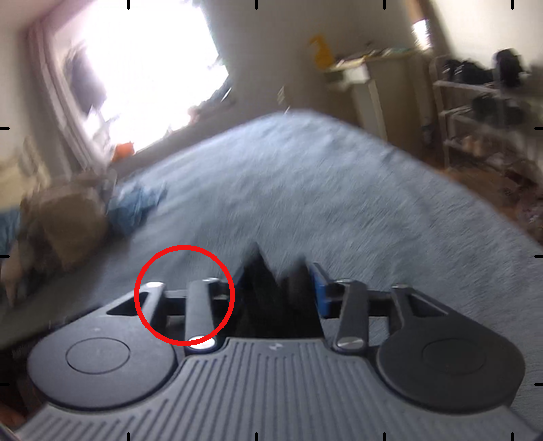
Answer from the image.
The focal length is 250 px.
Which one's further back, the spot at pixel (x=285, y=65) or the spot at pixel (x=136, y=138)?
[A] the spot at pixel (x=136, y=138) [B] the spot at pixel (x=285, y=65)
[A] the spot at pixel (x=136, y=138)
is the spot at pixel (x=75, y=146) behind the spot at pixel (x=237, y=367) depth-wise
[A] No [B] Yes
[B] Yes
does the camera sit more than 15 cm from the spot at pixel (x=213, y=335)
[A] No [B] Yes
[A] No
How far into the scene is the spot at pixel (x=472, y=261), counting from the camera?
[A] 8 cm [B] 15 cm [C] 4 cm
[B] 15 cm
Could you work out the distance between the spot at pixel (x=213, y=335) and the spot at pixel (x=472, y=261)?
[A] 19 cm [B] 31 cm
[A] 19 cm
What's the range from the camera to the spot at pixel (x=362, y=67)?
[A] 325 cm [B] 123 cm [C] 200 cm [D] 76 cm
[B] 123 cm
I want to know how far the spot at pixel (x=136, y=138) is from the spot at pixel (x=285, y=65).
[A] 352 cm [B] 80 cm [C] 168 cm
[C] 168 cm
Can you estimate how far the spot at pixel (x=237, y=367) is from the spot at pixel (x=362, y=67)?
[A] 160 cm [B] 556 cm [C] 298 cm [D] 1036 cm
[A] 160 cm
